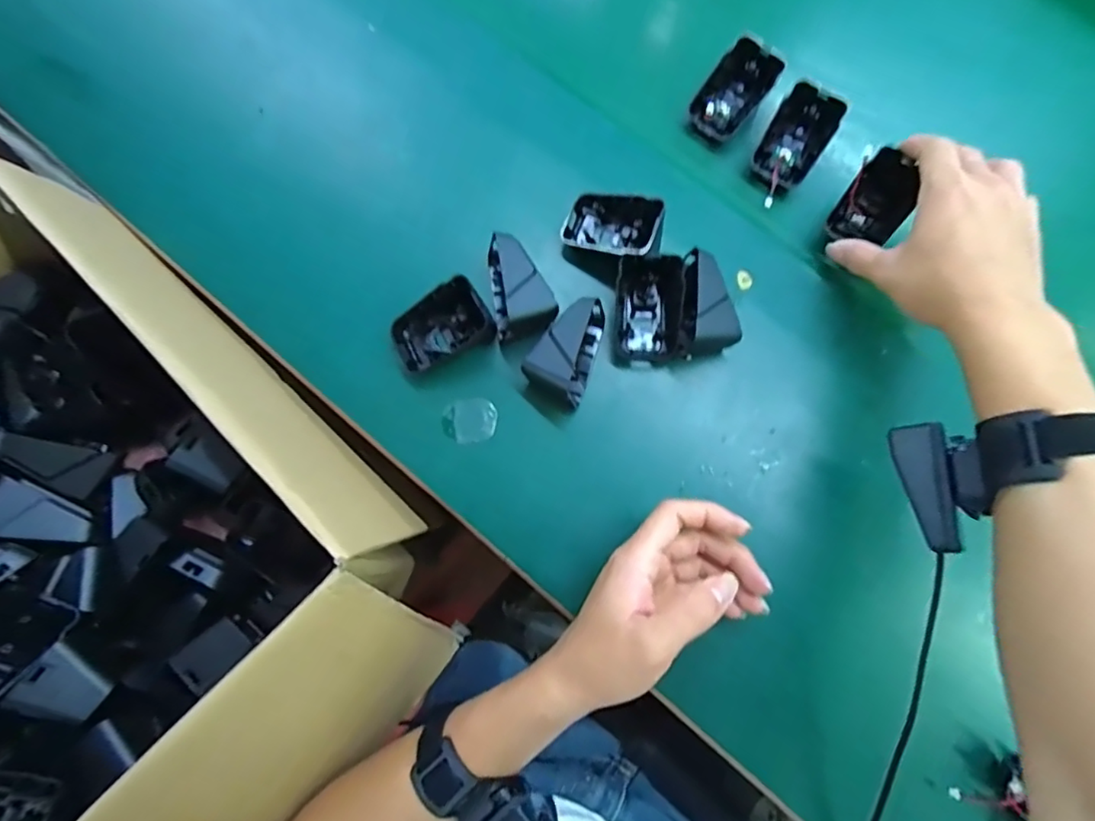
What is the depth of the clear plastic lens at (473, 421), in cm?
40.3
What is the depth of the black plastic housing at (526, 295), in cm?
40.2
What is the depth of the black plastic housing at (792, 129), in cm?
43.2
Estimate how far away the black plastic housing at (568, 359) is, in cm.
39.4
